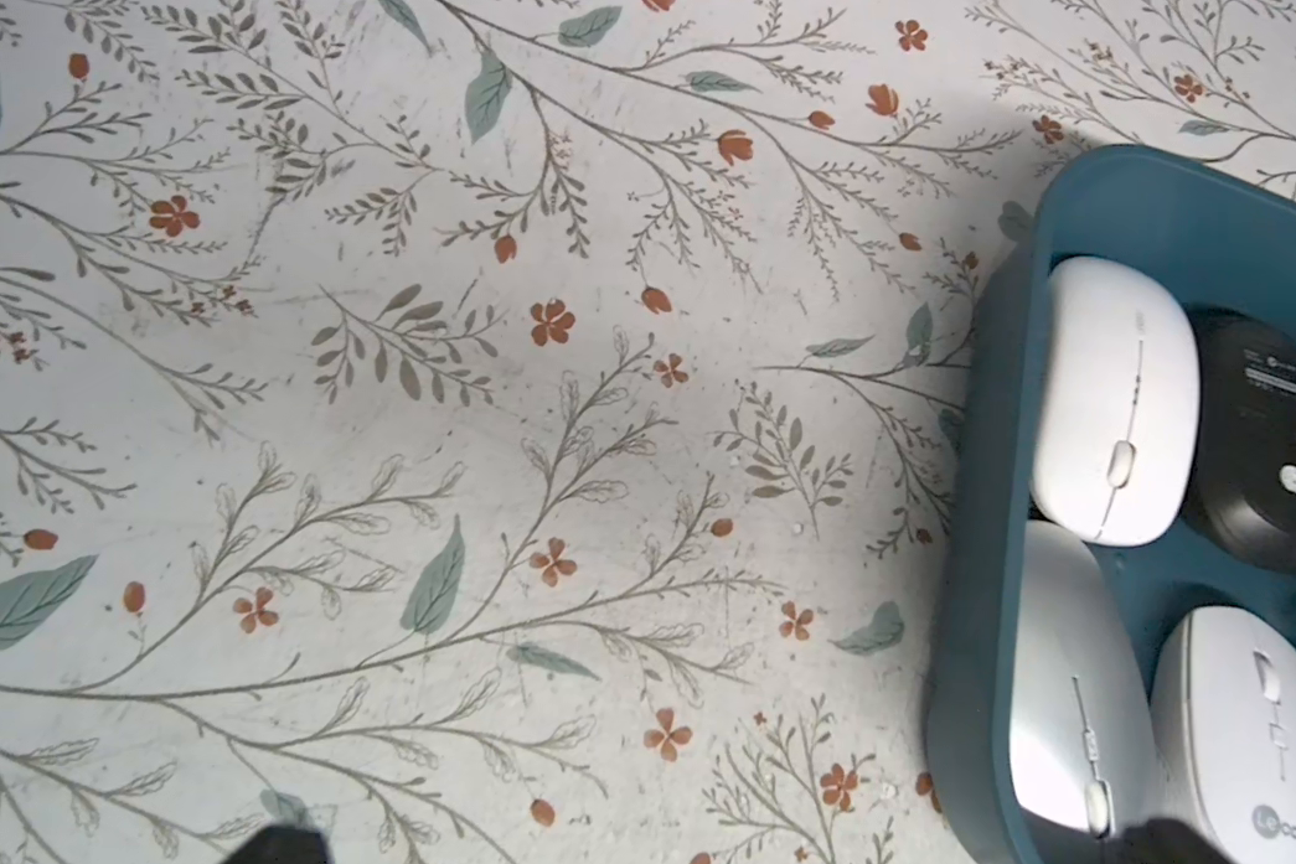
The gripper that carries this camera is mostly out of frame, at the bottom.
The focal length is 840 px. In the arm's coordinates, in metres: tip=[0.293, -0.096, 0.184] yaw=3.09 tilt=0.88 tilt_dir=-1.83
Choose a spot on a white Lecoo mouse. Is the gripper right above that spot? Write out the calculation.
White Lecoo mouse: pixel (1079, 714)
Going straight down, the gripper lands at: (578, 795)
Offset right in the image ~ 0.154 m
Offset up in the image ~ 0.021 m
Image right, in the arm's axes = (cos(yaw), sin(yaw)) = (cos(3.09), sin(3.09)) = (-0.999, 0.052)
Image up, in the arm's axes = (-sin(yaw), cos(yaw)) = (-0.052, -0.999)
Move = offset right * image right + offset up * image up = 0.154 * (-0.999, 0.052) + 0.021 * (-0.052, -0.999) = (-0.155, -0.013) m
New position = tip + move = (0.293, -0.096) + (-0.155, -0.013) = (0.138, -0.109) m
Length of the move = sqrt((-0.155)**2 + (-0.013)**2) = 0.156 m
Lined up (within 0.02 m)? 0.156 >= 0.02, so no
